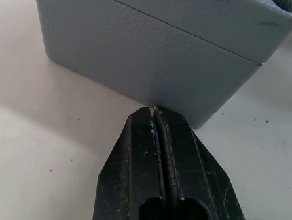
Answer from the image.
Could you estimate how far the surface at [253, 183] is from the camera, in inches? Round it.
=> That's 4 in.
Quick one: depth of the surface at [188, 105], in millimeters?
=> The camera is 89 mm from the surface at [188, 105].
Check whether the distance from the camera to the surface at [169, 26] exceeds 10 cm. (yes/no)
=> No
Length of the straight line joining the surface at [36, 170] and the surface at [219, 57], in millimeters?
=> About 64 mm.
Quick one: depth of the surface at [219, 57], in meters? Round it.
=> Somewhere near 0.07 m.
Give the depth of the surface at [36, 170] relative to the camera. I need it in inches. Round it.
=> Roughly 3 in.
